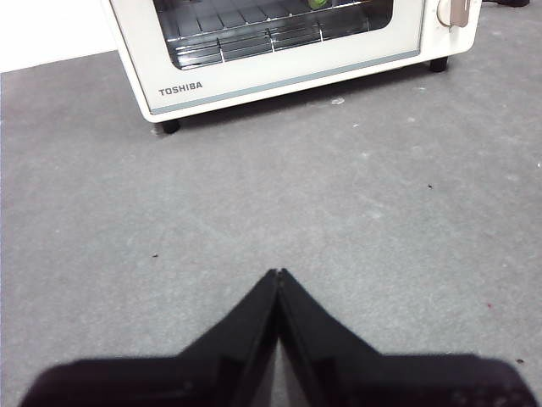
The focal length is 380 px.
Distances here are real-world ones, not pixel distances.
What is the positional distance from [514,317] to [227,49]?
0.32 metres

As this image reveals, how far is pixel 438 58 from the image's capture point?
44.2cm

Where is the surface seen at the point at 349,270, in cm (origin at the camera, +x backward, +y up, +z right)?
(-25.4, -4.4, 4.7)

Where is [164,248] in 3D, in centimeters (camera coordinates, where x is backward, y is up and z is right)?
(-28.9, -3.3, -8.5)

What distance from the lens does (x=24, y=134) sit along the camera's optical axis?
0.46 metres

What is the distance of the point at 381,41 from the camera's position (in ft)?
1.30

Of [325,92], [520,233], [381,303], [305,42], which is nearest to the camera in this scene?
[381,303]

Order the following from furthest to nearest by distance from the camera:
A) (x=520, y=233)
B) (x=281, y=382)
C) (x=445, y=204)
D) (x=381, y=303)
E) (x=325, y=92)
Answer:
(x=325, y=92)
(x=445, y=204)
(x=520, y=233)
(x=381, y=303)
(x=281, y=382)

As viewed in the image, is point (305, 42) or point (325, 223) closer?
point (325, 223)

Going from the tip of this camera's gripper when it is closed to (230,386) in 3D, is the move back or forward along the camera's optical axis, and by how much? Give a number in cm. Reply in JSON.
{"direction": "back", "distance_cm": 6.0}

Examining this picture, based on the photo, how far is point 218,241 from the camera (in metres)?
0.29

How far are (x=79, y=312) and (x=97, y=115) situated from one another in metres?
0.30

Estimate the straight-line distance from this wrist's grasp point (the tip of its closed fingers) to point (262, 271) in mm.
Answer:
139

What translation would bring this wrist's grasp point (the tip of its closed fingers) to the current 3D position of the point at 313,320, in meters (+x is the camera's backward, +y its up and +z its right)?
(0.030, 0.002, 0.008)

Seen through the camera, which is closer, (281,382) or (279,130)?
(281,382)

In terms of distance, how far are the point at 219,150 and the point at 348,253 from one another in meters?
0.18

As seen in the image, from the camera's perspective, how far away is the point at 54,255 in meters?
0.30

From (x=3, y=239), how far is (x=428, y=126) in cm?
38.8

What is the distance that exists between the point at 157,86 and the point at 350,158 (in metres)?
0.19

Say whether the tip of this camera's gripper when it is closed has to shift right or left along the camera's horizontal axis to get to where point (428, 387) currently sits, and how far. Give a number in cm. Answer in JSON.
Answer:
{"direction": "right", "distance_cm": 1.9}

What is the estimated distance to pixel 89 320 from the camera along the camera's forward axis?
0.812 feet

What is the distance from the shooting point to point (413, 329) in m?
0.22

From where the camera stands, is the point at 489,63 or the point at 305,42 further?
the point at 489,63

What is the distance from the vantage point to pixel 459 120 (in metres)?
0.37

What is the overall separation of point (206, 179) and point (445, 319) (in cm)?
22.4

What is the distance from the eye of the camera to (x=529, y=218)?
26.9cm

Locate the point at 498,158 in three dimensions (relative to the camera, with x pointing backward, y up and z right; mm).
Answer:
(-322, 38, 184)
